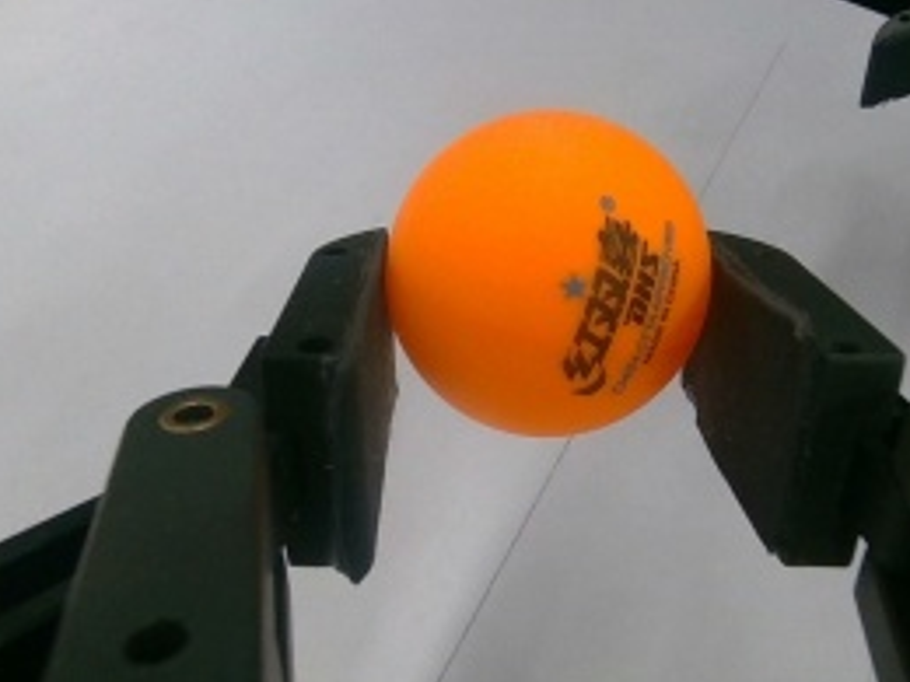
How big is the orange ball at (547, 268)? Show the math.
Physical size: about 3.4 cm
Opposite edges: (547, 113), (547, 435)
Size in pixels = 435 - 113 = 322 px
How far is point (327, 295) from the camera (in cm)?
8.3
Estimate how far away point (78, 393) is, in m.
0.195
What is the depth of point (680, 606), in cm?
18.7
